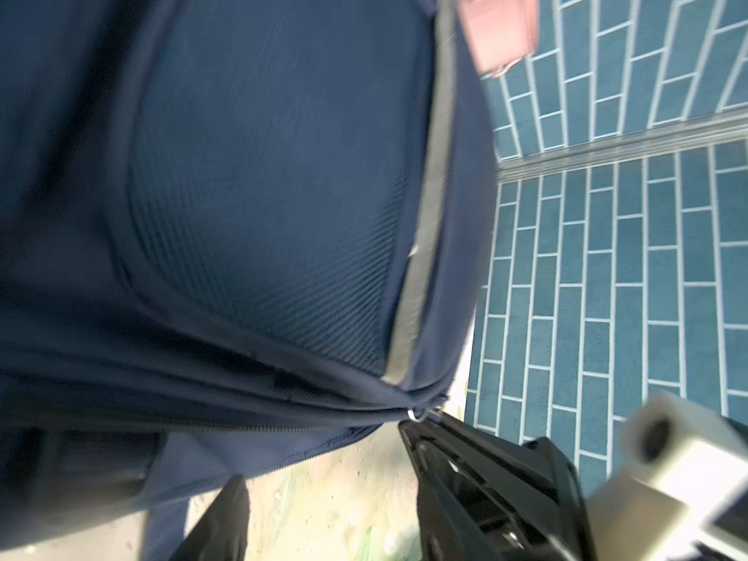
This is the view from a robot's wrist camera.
If this photo were flipped left-to-right, on which side would the bag at (192, 183) appear, left or right?
right
Relative to the bag at (192, 183), is the camera's pointing error a leftward one?
no
